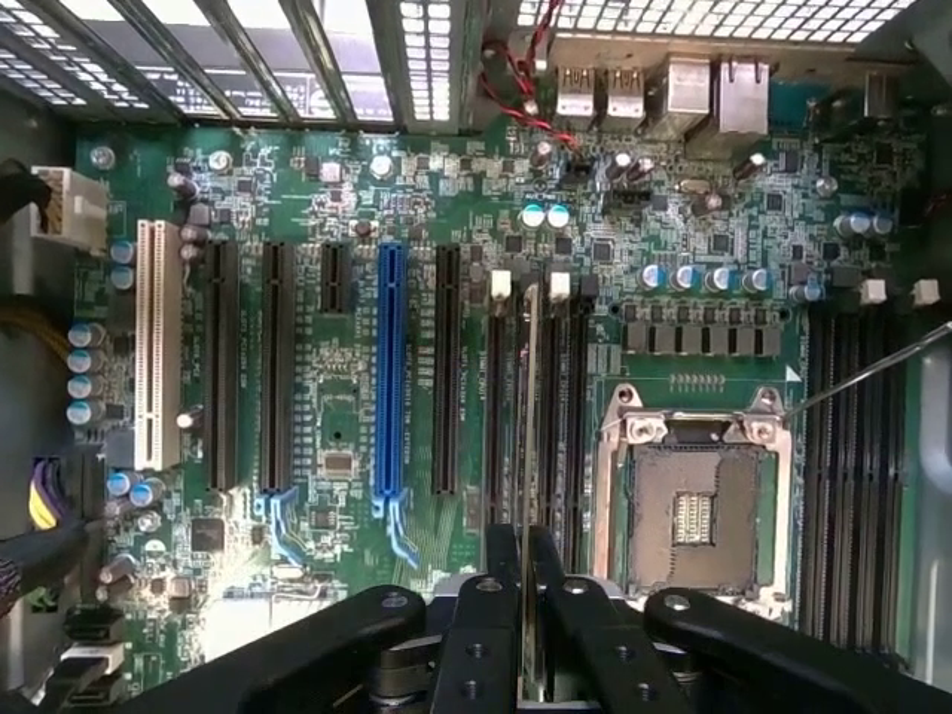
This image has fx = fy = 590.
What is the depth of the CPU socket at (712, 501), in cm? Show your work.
Actual size ≈ 7.7 cm
Edge pixels: (594, 499), (789, 503)
Size in pixels = sqrt((789 - 594)^2 + (503 - 499)^2) = 195 px
Distance from the camera = focal length * actual size / size in pixels = 590 * 7.7 / 195 = 23.3 cm
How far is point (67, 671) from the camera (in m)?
0.200
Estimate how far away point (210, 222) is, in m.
0.213
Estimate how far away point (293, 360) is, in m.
0.215
